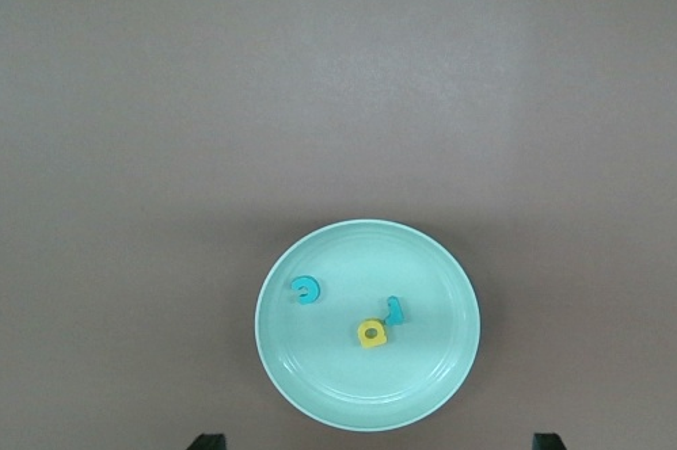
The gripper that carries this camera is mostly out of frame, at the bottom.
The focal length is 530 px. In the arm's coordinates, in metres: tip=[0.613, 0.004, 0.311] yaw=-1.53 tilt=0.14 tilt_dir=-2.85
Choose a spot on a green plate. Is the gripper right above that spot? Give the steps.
Green plate: at (350, 386)
Spot straight below the gripper: (389, 239)
Gap right in the picture ≈ -0.042 m
Gap up in the picture ≈ -0.140 m
Picture right, in the arm's axes = (cos(yaw), sin(yaw)) = (cos(-1.53), sin(-1.53)) = (0.041, -0.999)
Picture up, in the arm's axes = (-sin(yaw), cos(yaw)) = (0.999, 0.041)
Move = gap right * picture right + gap up * picture up = -0.042 * (0.041, -0.999) + (-0.140) * (0.999, 0.041) = (-0.142, 0.036) m
Target = tip + move = (0.613, 0.004) + (-0.142, 0.036) = (0.471, 0.040) m
Length of the move = sqrt((-0.142)^2 + 0.036^2) = 0.146 m
Lined up (within 0.02 m)? 0.146 >= 0.02, so no
